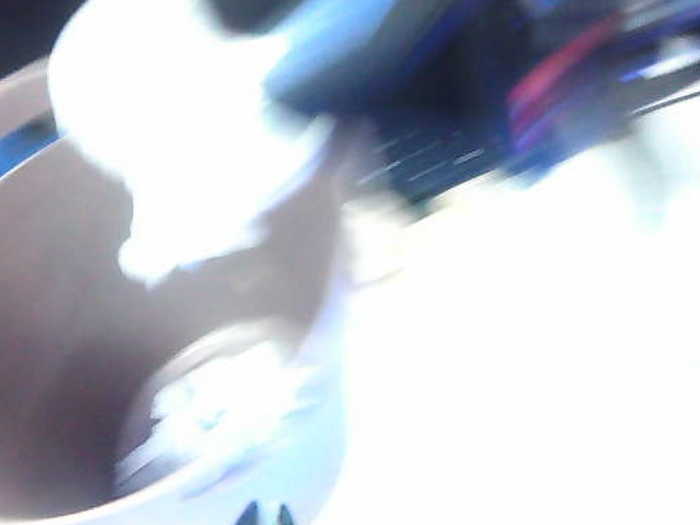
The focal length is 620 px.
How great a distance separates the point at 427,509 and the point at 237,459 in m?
0.245

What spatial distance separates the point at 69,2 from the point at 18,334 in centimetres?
19.1

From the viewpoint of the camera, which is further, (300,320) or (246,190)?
(300,320)

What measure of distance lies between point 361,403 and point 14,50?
0.318m

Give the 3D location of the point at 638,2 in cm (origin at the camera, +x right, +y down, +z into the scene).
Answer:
(6.3, -5.7, 14.0)

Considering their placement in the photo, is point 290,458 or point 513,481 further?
point 513,481

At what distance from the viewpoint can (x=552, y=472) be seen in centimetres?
44.2

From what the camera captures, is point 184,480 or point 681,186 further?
point 681,186

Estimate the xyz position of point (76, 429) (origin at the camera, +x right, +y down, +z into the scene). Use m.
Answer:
(-0.162, 0.099, 0.365)

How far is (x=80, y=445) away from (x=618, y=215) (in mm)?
427

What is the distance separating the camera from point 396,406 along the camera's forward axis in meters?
0.450

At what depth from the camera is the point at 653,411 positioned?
449 millimetres

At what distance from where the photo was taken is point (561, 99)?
148 millimetres

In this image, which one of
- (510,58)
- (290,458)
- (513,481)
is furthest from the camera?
(513,481)

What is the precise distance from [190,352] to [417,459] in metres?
0.181

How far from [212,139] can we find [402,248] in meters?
0.353

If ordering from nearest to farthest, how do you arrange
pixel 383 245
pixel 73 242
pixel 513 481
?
pixel 73 242 → pixel 513 481 → pixel 383 245

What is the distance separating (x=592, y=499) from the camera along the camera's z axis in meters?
0.443

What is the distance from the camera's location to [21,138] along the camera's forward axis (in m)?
0.292

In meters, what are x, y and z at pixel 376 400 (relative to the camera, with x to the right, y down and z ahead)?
(0.019, 0.100, 0.452)

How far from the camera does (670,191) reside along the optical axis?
0.515 m

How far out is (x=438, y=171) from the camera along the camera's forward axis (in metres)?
0.167

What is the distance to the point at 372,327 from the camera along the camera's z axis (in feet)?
1.574
